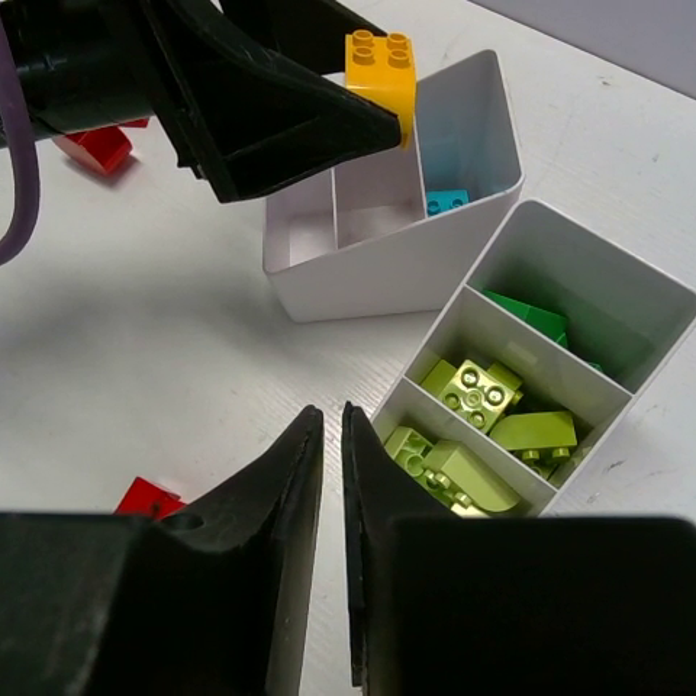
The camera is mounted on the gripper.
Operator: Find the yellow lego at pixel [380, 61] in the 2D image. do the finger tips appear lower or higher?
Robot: lower
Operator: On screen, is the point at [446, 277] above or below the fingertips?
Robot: above
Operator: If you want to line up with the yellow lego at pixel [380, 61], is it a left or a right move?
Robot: right
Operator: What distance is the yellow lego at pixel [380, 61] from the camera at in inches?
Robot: 10.0
